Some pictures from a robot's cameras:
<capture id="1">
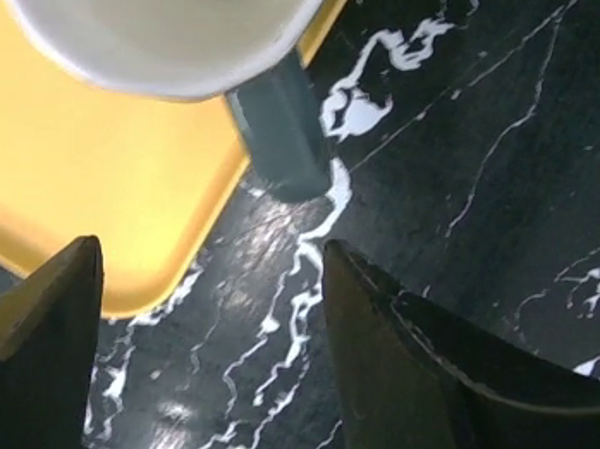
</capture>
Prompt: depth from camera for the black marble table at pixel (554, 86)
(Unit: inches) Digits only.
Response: 9.9

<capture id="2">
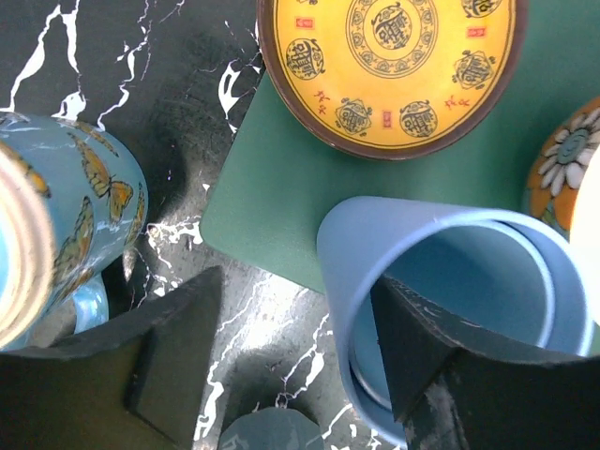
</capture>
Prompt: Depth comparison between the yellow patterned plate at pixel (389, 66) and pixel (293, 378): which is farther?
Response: pixel (293, 378)

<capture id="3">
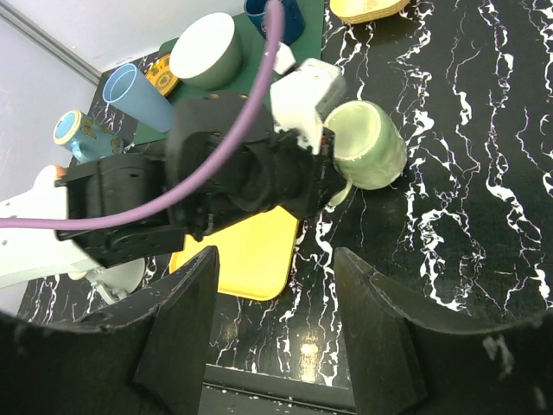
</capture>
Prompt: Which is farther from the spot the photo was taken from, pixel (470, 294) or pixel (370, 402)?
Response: pixel (470, 294)

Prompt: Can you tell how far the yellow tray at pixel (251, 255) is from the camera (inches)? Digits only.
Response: 20.2

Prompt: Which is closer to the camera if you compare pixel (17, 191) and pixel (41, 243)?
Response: pixel (41, 243)

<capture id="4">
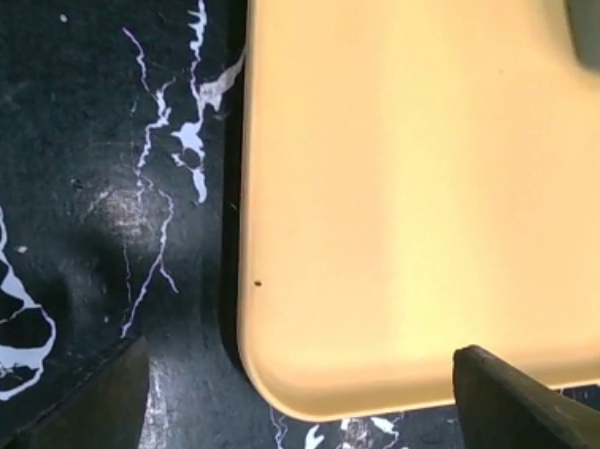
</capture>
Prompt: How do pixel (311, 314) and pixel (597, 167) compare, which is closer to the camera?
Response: pixel (311, 314)

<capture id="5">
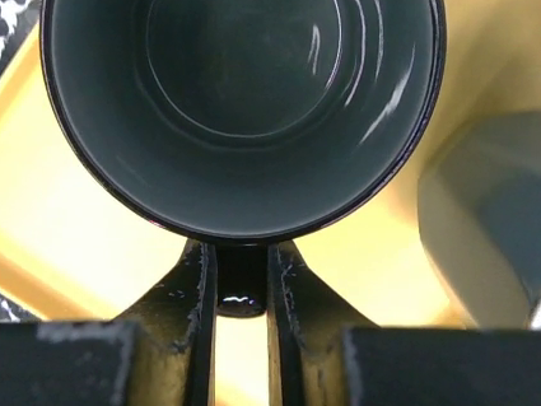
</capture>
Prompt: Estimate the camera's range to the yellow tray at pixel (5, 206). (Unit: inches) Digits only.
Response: 8.4

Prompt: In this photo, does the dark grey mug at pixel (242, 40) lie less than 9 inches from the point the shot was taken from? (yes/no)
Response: Yes.

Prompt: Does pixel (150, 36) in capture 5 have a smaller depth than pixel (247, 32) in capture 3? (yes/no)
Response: Yes.

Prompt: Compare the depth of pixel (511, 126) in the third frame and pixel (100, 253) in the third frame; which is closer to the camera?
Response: pixel (100, 253) in the third frame

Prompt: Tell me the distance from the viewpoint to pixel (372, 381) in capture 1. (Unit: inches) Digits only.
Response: 4.2

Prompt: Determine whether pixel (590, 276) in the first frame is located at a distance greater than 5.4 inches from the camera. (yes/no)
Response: Yes.

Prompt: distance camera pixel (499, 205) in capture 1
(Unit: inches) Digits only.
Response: 10.6

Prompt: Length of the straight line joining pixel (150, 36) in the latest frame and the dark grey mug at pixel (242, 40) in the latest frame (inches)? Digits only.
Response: 1.0

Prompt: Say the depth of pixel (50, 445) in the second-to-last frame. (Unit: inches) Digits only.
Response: 3.5

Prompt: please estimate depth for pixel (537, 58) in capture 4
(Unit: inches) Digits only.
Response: 10.8

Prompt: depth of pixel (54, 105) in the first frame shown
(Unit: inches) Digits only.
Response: 10.4

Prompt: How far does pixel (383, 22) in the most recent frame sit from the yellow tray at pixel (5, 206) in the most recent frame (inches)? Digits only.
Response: 6.9

